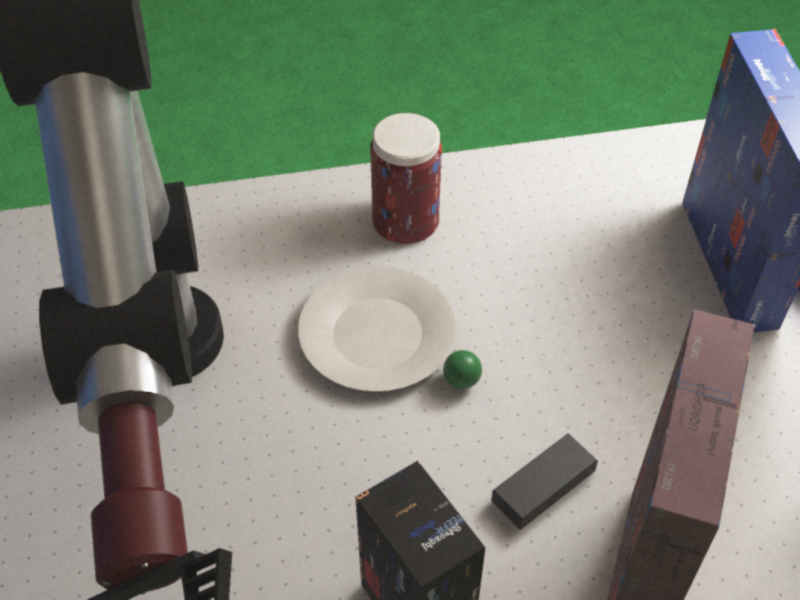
Is the surface at (x=398, y=201) or the block @ (x=544, y=481) the nearer one?
A. the block @ (x=544, y=481) B. the surface at (x=398, y=201)
A
Between the surface at (x=356, y=154) and the jar @ (x=405, y=178), which is further from where the shot was taken?
A. the surface at (x=356, y=154) B. the jar @ (x=405, y=178)
A
How far back from the lens is the box @ (x=751, y=180)?
A. 525 mm B. 774 mm C. 1141 mm D. 1683 mm
C
